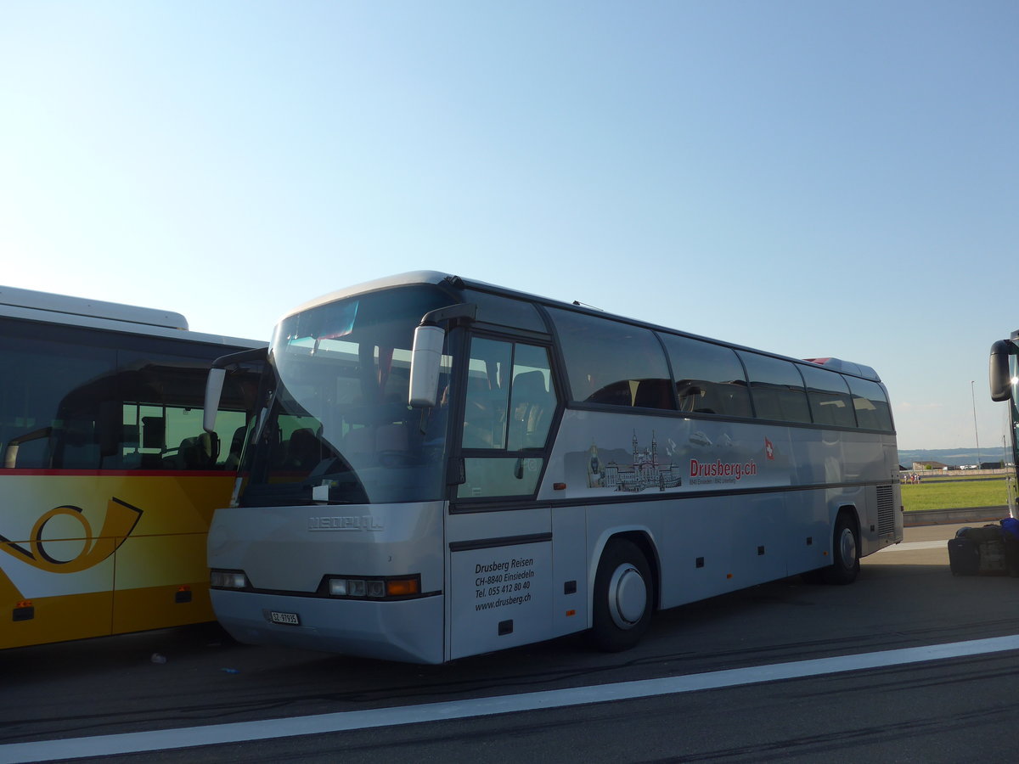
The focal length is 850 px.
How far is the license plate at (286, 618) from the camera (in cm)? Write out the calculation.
Opposite edges: (268, 617), (300, 620)
Physical size ≈ 24.8 cm
Size in pixels = √((300 - 268)² + (620 - 617)²) = 32 px
Distance from the camera = focal length × physical size / size in pixels = 850 × 24.8 / 32 = 658.8 cm
